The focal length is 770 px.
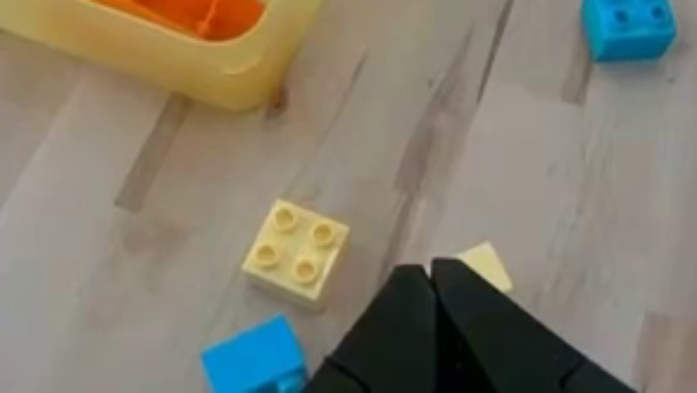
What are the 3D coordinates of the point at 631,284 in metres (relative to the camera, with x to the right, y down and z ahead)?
(0.113, 0.035, 0.307)

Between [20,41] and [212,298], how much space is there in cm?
15.9

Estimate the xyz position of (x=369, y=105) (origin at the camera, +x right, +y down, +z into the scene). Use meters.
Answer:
(0.009, -0.040, 0.341)

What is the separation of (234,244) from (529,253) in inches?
4.74

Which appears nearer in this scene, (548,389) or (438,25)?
(548,389)

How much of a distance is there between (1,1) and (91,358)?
15.5 centimetres

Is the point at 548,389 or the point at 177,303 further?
the point at 177,303

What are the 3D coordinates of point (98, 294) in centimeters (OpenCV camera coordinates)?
(-10.0, 3.9, 31.3)

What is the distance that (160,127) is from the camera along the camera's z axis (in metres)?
0.34

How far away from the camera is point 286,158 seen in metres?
0.33

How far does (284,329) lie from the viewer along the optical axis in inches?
10.73

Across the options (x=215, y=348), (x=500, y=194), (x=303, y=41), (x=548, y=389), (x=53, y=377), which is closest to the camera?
(x=548, y=389)

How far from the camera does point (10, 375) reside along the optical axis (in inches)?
11.87

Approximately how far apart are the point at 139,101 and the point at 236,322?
112 millimetres

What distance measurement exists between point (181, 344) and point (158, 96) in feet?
0.37

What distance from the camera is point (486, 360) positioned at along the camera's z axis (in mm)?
75

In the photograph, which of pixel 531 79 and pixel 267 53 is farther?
pixel 531 79

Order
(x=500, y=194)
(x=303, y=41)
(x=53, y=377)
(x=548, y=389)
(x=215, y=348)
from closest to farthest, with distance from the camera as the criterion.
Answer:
1. (x=548, y=389)
2. (x=215, y=348)
3. (x=53, y=377)
4. (x=500, y=194)
5. (x=303, y=41)

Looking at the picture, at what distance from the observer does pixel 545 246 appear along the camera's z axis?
314 millimetres

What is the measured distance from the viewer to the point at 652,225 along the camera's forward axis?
31.6 centimetres

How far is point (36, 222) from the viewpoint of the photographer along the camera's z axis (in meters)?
0.33

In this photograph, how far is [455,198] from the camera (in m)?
0.32

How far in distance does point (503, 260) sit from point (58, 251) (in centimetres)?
18.2
